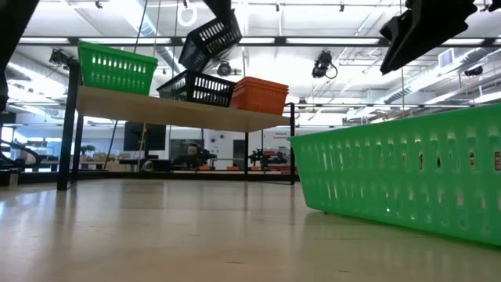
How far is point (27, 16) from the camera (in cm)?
40.1
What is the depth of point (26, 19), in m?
0.402
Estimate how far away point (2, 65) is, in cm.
39.5
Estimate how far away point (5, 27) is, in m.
0.378
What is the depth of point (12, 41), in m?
0.395
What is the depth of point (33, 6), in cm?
40.4
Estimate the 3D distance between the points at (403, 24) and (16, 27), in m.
0.566
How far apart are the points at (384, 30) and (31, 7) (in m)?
0.553
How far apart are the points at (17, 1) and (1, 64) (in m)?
0.098
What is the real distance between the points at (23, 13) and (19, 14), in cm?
0.7
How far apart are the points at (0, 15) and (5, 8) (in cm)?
1.2
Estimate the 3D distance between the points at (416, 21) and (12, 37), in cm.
56.8
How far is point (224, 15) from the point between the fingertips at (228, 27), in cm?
2.7
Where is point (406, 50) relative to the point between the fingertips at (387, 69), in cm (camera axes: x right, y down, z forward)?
1.0, -1.6, -2.3
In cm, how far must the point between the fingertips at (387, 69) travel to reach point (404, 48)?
3.0
